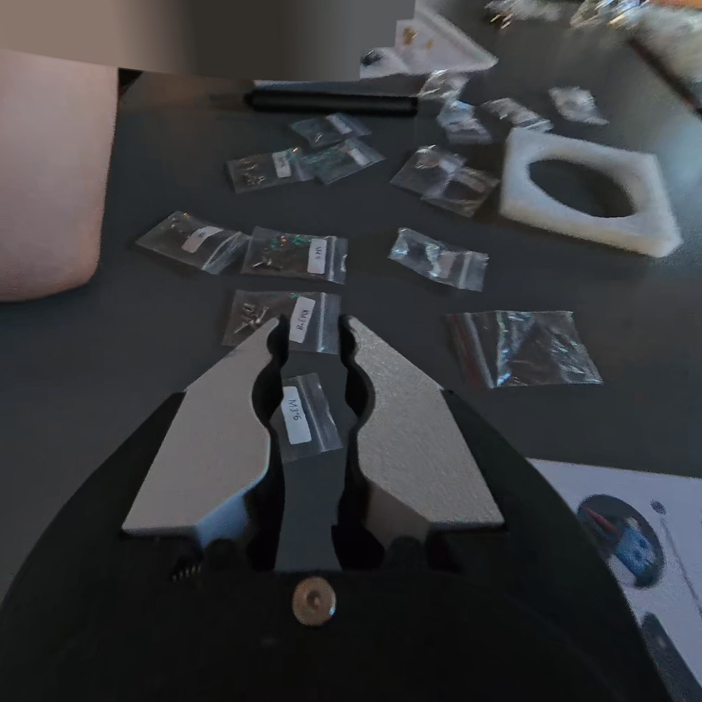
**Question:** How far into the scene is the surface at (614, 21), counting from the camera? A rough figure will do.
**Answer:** About 56 centimetres.

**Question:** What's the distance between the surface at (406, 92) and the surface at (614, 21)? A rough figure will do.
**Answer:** roughly 42 centimetres

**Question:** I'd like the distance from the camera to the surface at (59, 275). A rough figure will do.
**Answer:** Its depth is about 17 centimetres.

